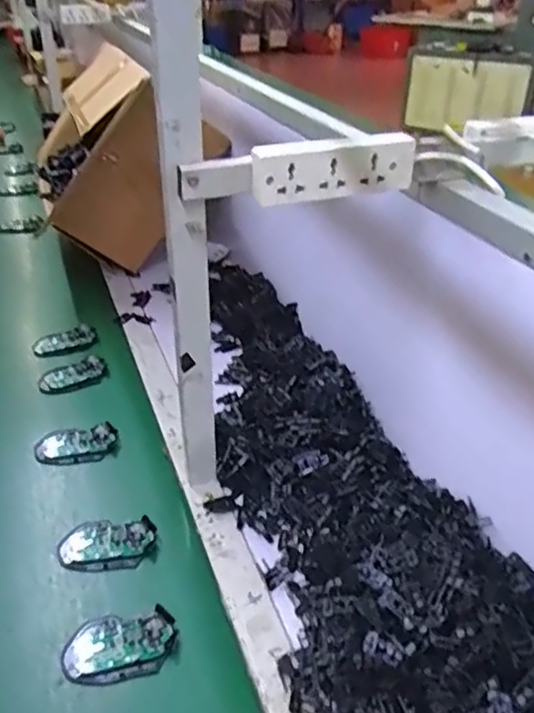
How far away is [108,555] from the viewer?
0.74 metres

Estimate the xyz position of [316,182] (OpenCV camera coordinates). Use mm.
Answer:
(49, -170, 631)

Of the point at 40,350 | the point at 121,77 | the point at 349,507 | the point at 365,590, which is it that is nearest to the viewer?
the point at 365,590

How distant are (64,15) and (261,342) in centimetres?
148.8

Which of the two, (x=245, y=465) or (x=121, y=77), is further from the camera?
(x=121, y=77)

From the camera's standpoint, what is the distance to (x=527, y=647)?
0.56 m

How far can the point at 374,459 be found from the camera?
2.737 feet

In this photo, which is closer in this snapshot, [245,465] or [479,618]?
[479,618]

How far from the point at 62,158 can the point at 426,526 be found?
1.20 metres

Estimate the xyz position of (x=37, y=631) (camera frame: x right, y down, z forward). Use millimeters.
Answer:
(-260, 312, 702)

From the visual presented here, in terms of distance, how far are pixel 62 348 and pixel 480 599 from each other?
78.9 cm

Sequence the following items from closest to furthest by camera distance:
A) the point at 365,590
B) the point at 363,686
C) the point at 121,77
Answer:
the point at 363,686, the point at 365,590, the point at 121,77

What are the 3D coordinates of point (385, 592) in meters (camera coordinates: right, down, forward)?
(0.124, 0.245, 0.654)

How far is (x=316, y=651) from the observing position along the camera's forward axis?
63.3cm

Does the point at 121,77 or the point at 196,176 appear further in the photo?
the point at 121,77

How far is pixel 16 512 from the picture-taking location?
0.80 meters

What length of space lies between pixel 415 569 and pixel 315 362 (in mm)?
373

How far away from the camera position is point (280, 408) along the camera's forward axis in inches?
35.65

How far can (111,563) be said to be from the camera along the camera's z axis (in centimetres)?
73.1

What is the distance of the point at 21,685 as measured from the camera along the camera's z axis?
28.32 inches

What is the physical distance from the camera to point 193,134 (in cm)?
61.8

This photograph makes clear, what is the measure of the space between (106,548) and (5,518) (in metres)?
0.16

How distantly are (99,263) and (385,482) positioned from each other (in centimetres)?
91.1
